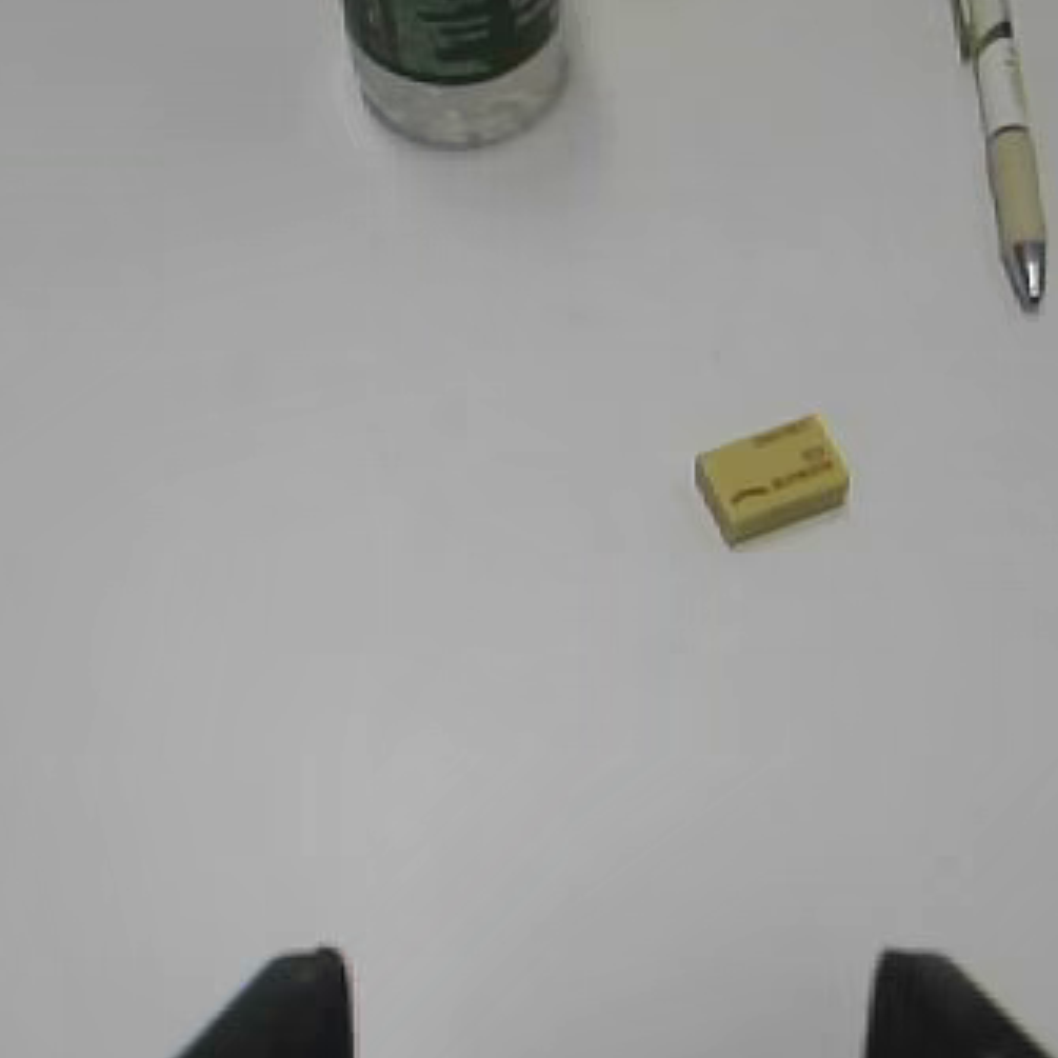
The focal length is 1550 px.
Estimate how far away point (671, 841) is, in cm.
34.2
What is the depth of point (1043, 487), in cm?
38.2
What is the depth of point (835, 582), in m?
0.370
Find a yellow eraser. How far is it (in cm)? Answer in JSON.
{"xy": [769, 481], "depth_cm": 37.0}
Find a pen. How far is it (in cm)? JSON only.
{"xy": [971, 11], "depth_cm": 44.4}
